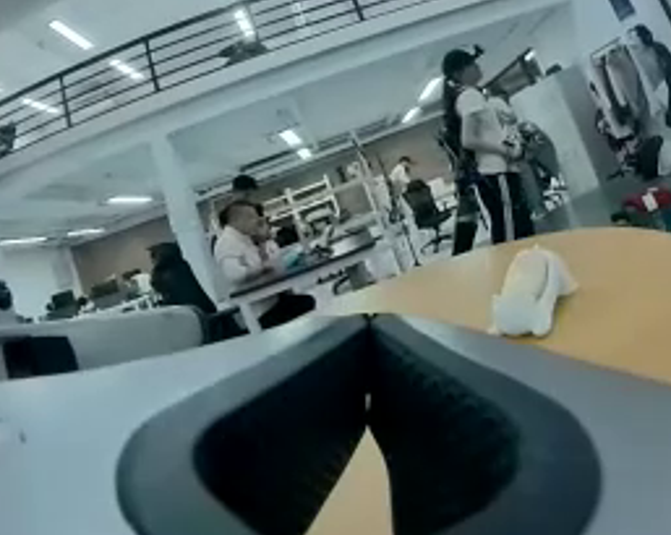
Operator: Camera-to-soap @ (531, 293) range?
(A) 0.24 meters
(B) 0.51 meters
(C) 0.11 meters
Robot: B
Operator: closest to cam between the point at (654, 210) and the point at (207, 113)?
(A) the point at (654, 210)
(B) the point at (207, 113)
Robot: A
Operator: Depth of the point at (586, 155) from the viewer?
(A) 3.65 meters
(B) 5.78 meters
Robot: A
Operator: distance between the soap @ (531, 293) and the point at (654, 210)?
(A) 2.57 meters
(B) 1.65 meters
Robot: B
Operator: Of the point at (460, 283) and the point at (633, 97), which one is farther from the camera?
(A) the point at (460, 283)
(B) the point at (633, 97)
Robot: B
